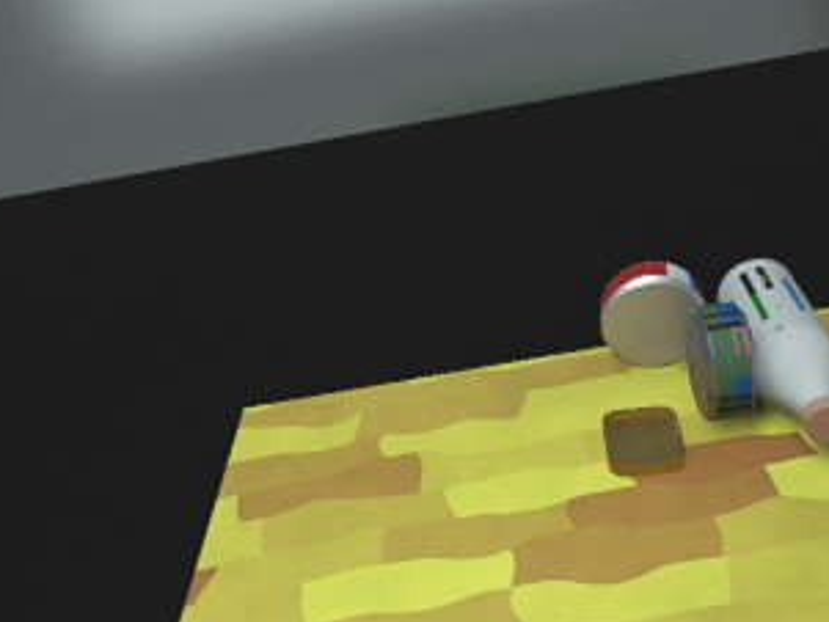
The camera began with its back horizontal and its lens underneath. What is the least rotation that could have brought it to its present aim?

65°.

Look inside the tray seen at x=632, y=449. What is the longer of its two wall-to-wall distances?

6.5 cm.

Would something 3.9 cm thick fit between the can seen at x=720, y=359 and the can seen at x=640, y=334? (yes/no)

No.

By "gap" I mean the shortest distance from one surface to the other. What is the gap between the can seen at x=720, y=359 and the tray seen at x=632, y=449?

1.9 cm.

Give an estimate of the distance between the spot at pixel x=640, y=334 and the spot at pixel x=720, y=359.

11.7 cm.

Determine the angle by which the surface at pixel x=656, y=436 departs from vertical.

89°.

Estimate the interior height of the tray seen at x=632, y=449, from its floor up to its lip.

0.8 cm.

